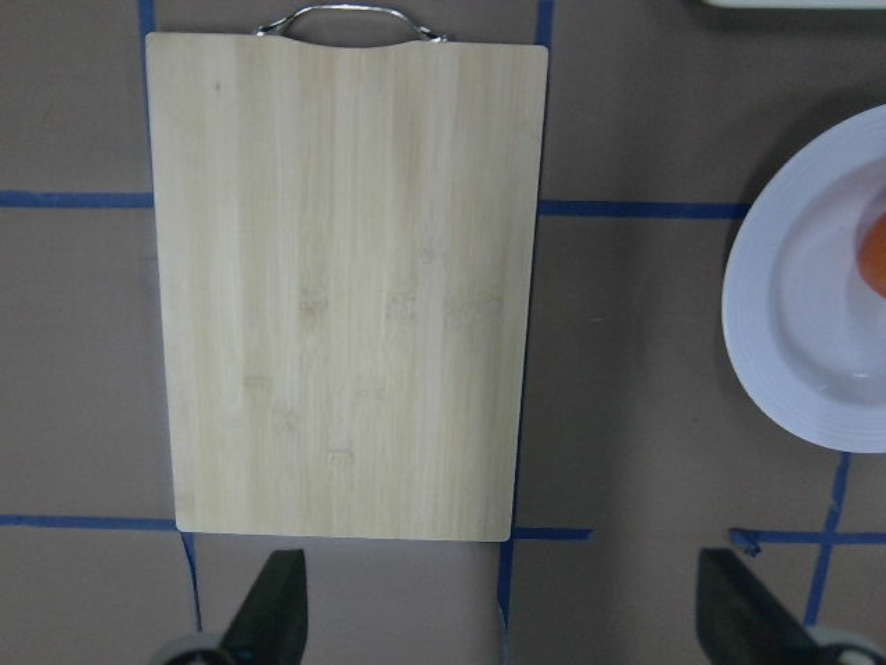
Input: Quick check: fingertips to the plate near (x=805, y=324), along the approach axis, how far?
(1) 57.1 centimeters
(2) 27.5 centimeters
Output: (2) 27.5 centimeters
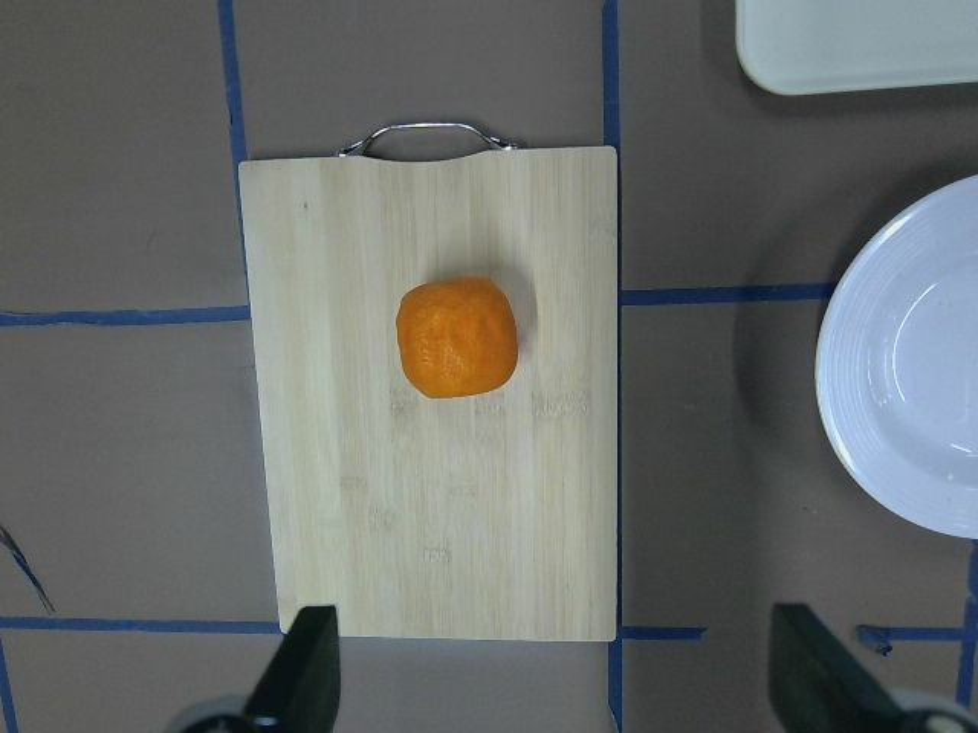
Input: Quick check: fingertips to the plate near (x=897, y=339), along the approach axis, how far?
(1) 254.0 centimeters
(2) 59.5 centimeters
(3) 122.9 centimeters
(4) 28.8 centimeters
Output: (4) 28.8 centimeters
